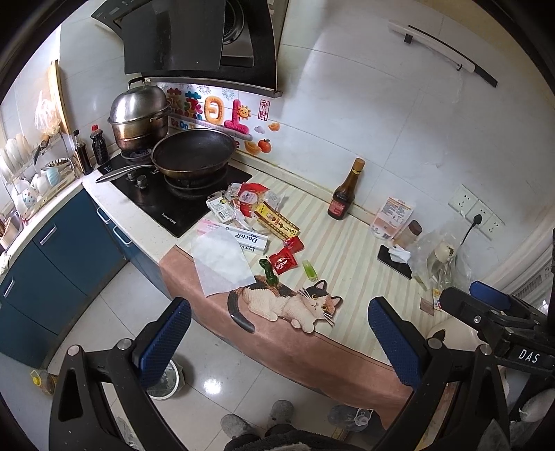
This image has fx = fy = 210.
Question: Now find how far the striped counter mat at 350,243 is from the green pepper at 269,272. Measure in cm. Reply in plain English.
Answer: The green pepper at 269,272 and the striped counter mat at 350,243 sit about 31.3 cm from each other.

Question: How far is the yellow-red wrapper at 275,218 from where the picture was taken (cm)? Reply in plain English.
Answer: From where the picture was taken, the yellow-red wrapper at 275,218 is about 65.0 cm away.

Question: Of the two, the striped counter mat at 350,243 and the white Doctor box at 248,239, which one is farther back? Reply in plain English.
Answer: Of the striped counter mat at 350,243 and the white Doctor box at 248,239, the camera is farther from the striped counter mat.

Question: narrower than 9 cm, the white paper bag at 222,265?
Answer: No.

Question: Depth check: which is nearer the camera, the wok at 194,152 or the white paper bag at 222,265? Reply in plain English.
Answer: Between the wok at 194,152 and the white paper bag at 222,265, the lens is nearest to the white paper bag.

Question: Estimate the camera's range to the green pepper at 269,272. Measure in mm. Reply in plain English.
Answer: The green pepper at 269,272 sits 568 mm from the camera.

